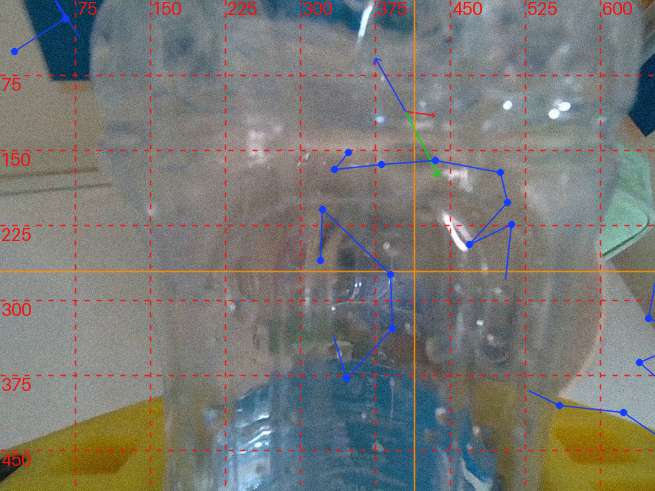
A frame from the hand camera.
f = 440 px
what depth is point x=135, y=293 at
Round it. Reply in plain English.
Around 20 in.

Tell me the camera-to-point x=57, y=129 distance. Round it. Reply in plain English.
The depth is 20 in.

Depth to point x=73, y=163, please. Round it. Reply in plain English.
Maybe 22 in.

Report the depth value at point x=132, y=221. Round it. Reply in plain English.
21 in or so.

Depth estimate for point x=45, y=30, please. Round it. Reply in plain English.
Somewhere near 16 in.

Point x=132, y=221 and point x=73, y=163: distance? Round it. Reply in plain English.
Approximately 4 in.

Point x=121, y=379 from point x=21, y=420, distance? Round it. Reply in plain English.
It's about 4 in.

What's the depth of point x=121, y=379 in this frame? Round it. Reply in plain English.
Depth: 18 in.

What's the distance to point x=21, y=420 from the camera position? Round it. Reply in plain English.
Around 16 in.

